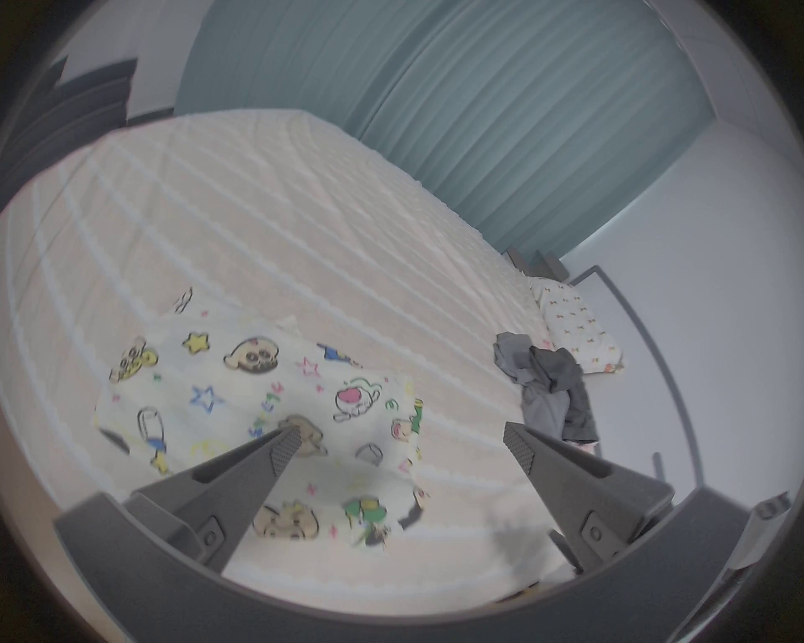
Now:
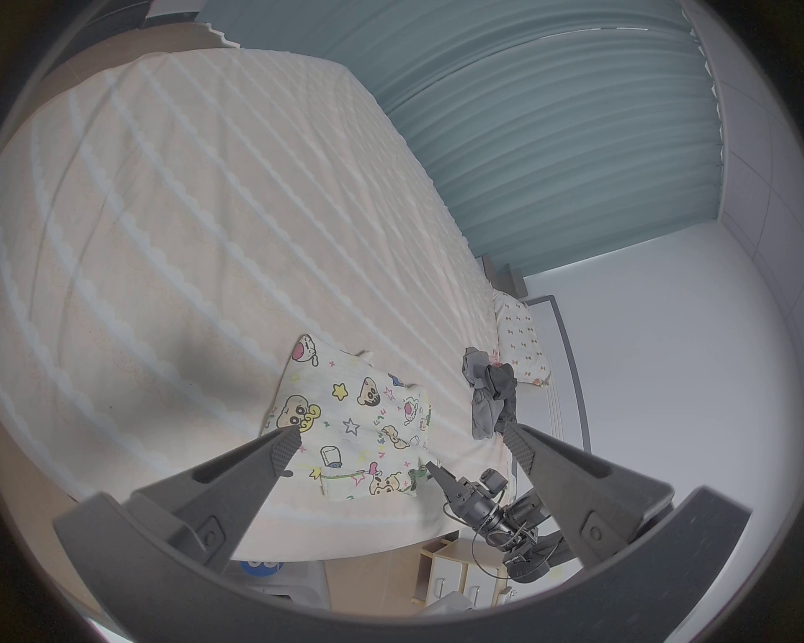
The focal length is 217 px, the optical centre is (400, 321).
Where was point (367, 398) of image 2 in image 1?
[244, 360]
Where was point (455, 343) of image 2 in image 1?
[475, 327]
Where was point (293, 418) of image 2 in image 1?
[123, 361]
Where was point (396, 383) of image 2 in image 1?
[331, 357]
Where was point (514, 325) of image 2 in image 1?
[562, 308]
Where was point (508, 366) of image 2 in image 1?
[563, 350]
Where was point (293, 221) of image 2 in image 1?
[217, 206]
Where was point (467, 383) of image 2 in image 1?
[506, 377]
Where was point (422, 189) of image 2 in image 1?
[405, 187]
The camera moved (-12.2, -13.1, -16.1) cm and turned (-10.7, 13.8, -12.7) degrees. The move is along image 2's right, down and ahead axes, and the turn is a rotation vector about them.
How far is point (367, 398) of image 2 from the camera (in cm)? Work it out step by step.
Same point in image 1: (244, 360)
Lens distortion: too large to triangulate
Estimated depth ≈ 28.4 cm
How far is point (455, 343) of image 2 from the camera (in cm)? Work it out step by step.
Same point in image 1: (475, 327)
Lens distortion: small
With the camera's turn undone = (475, 327) rotated by (10.7, -13.8, 12.7) degrees = (422, 297)
Shift in y = 297 − 343 = -46 px
Pixels from centre = 297 − 321 = -24 px
Depth = (focal length × move down − pixels from centre × move ahead) / shift = (217 × (-13.1) − (-24) × (-16.1)) / (-46) = (-2842.7 − 386.4) / (-46) = -3229.1 / (-46) = 70.2 cm
